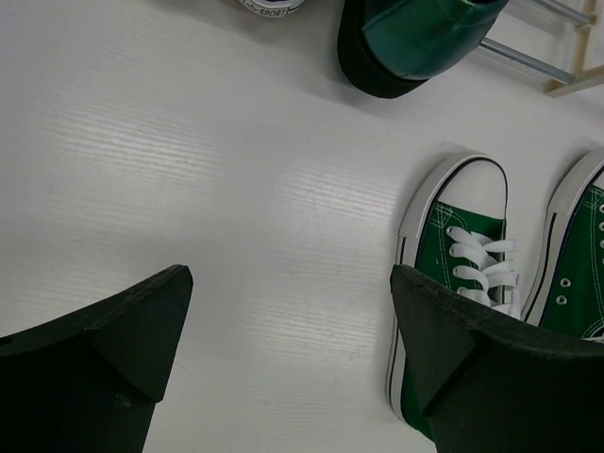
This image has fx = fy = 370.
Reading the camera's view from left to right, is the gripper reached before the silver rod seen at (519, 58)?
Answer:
yes
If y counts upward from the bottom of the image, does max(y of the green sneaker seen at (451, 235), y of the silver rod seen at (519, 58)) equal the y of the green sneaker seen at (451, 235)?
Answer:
no
